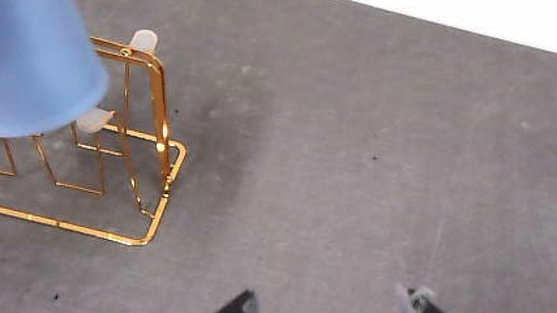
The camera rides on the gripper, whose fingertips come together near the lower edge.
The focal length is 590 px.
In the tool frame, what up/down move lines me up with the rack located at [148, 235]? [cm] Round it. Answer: 16 cm down
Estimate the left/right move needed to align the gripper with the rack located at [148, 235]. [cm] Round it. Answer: 17 cm to the left
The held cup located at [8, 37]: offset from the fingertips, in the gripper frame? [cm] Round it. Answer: 12 cm to the left, 5 cm up and 11 cm forward
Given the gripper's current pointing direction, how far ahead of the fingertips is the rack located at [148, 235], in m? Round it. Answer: 0.37 m
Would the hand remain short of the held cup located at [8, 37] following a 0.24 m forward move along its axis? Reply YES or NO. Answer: NO
